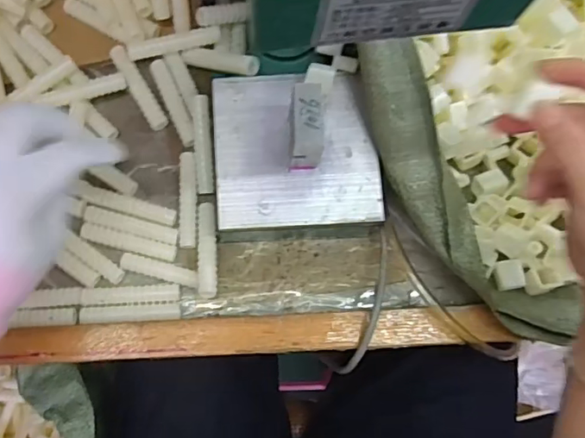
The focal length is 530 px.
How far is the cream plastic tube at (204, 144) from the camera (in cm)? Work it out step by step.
Edge pixels: (200, 94), (205, 195)
Physical size ≈ 8.3 cm
Apparent size = √((205 - 200)² + (195 - 94)²) = 101 px
Depth = focal length · physical size / apparent size = 530 · 8.3 / 101 = 43.6 cm
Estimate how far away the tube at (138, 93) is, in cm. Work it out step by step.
Edge pixels: (113, 47), (162, 129)
Physical size ≈ 8.1 cm
Apparent size = √((162 - 113)² + (129 - 47)²) = 96 px
Depth = focal length · physical size / apparent size = 530 · 8.1 / 96 = 44.7 cm
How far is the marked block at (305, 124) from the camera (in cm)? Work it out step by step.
Edge pixels: (308, 82), (306, 169)
Physical size ≈ 6.2 cm
Apparent size = √((308 - 306)² + (169 - 82)²) = 87 px
Depth = focal length · physical size / apparent size = 530 · 6.2 / 87 = 37.8 cm
